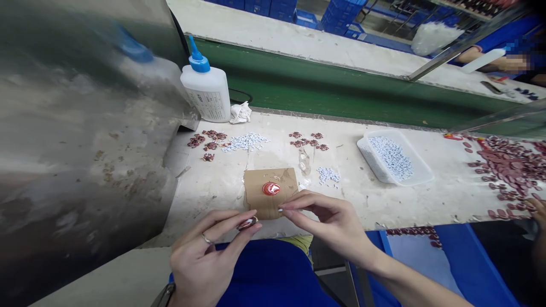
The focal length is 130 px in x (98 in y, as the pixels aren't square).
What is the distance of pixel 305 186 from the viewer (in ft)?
1.096

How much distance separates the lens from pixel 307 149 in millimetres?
381

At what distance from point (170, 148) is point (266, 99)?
334 mm

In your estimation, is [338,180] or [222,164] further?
[338,180]

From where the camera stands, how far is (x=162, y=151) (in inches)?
8.06

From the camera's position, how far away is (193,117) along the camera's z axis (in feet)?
0.988

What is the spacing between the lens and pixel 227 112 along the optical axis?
327 millimetres

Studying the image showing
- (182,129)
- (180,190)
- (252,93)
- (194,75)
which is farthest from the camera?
(252,93)

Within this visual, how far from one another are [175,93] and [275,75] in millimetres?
406

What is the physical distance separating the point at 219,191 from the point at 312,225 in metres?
0.207

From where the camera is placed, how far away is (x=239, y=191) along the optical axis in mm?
297

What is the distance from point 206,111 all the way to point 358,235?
38.3cm

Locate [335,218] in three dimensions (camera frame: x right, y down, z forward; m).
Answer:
(0.082, 0.107, 0.166)

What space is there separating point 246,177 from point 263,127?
18.9 centimetres

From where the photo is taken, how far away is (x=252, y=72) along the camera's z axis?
467 mm

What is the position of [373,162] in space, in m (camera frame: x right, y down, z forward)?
(0.300, 0.030, 0.384)

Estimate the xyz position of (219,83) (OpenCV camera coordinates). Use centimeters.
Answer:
(-8.7, -16.0, 22.7)

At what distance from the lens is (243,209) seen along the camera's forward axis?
282 mm

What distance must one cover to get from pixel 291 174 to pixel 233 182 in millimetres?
142

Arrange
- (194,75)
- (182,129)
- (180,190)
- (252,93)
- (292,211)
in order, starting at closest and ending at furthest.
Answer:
(292,211)
(194,75)
(180,190)
(182,129)
(252,93)

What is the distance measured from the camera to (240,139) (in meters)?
0.345

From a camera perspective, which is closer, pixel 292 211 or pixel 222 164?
pixel 292 211

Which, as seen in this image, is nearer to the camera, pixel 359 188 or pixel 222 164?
pixel 222 164
